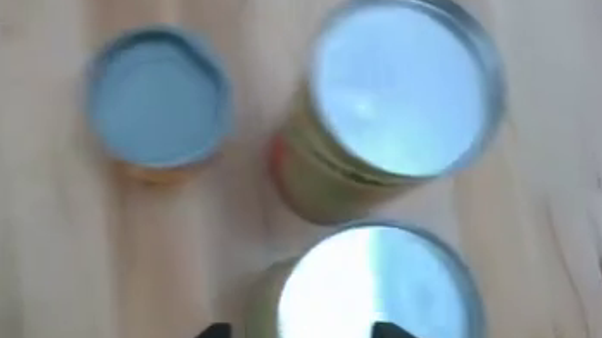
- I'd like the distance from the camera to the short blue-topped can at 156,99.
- The depth is 9.7in.
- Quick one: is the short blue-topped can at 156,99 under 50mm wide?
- no
